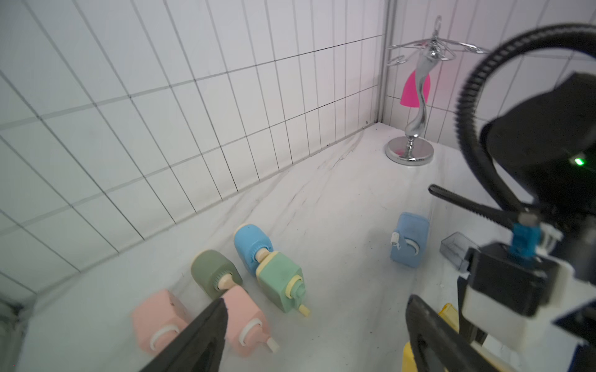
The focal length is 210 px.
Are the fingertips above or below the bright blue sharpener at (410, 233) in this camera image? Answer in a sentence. The fingertips appear below the bright blue sharpener at (410, 233) in the camera image.
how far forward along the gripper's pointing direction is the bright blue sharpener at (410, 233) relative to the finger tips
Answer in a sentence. Moving straight along its axis, the tool tip reaches the level of the bright blue sharpener at (410, 233) after 233 mm.
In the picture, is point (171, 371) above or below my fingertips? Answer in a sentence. In the picture, point (171, 371) is below the fingertips.
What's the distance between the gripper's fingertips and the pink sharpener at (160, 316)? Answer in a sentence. Right now, the pink sharpener at (160, 316) is 326 mm from the gripper tips.
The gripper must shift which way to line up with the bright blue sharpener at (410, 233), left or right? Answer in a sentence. With the gripper as reference, the bright blue sharpener at (410, 233) sits to the right.
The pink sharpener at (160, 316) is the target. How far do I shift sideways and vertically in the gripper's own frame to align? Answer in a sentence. To center the pink sharpener at (160, 316) on the tool axis, the gripper moves 216 mm left and 207 mm down.
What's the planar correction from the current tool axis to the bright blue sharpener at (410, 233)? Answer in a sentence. In the tool frame, pointing the fingers straight at the bright blue sharpener at (410, 233) calls for a shift of 180 mm right and 147 mm down.
